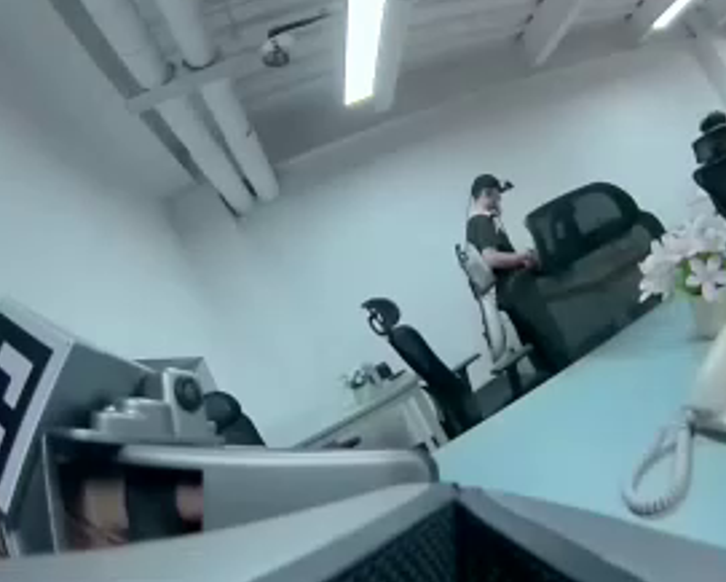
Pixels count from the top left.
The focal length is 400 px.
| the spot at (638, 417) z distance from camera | 0.46 metres |
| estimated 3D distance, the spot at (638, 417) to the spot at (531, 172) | 3.10 metres |
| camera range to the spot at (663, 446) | 0.37 metres |
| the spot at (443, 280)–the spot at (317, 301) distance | 0.98 metres |
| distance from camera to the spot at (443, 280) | 3.08 metres |
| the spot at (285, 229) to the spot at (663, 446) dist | 3.08 metres |
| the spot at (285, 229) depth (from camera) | 3.22 metres |
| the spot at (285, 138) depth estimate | 3.23 metres |
